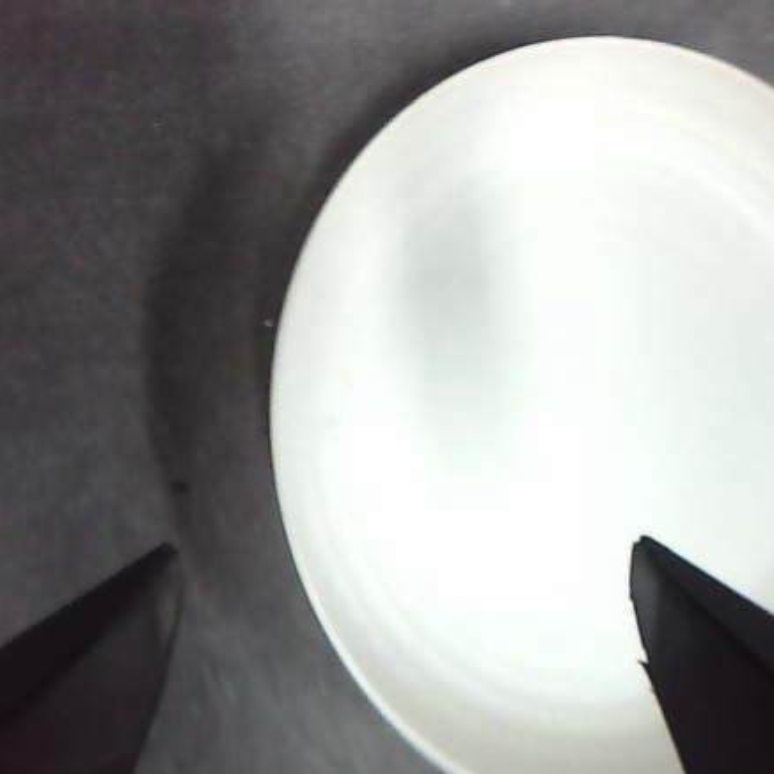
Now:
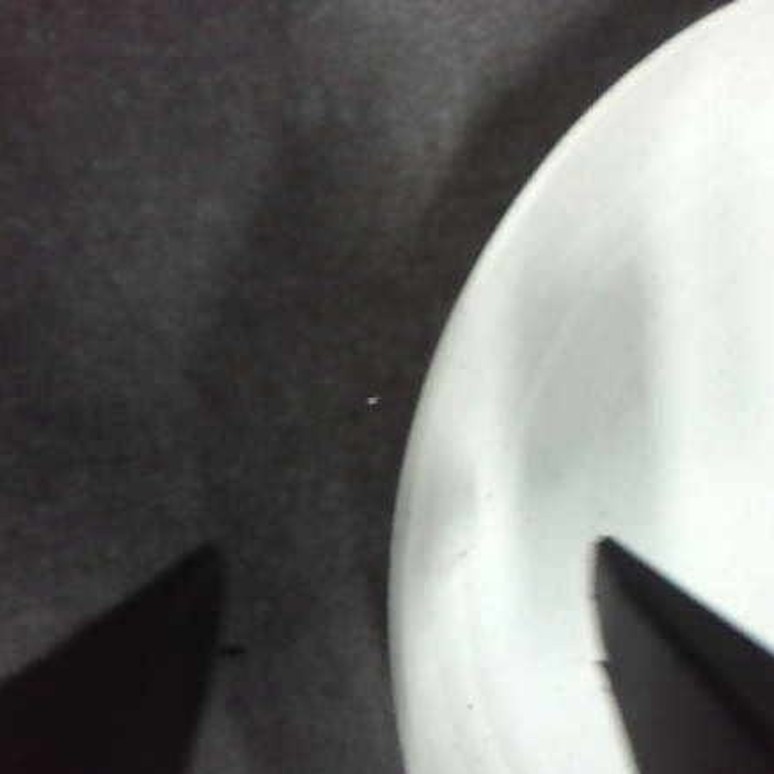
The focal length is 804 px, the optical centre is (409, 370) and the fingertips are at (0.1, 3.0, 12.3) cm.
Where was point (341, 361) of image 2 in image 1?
[247, 298]
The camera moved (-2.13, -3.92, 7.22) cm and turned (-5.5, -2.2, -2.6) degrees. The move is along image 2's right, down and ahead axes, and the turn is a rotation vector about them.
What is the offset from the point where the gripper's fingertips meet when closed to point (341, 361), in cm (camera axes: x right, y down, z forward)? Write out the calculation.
Match in image 1: (247, 298)
Lens distortion: small
With the camera's turn undone = (247, 298) rotated by (5.5, 2.2, 2.6) degrees = (282, 213)
Disparity in y = 213 − 361 = -148 px
Pixels from centre = 213 − 370 = -157 px
Depth = (focal length × move down − pixels from centre × move ahead) / disparity = (804 × (-3.92) − (-157) × 7.22) / (-148) = (-3151.68 − (-1133.54)) / (-148) = -2018.14 / (-148) = 13.6 cm
Right of the camera = (x − centre x) × depth / focal length = (341 − 409) × 13.6 / 804 = -1.2 cm
Down from the camera = (y − centre y) × depth / focal length = (361 − 370) × 13.6 / 804 = -0.2 cm
Offset = (right, down, depth) − fingertips = (-1.2, -0.2, 13.6) − (0.1, 3.0, 12.3) = (-1.3, -3.2, 1.3) cm
Between the fingers? no
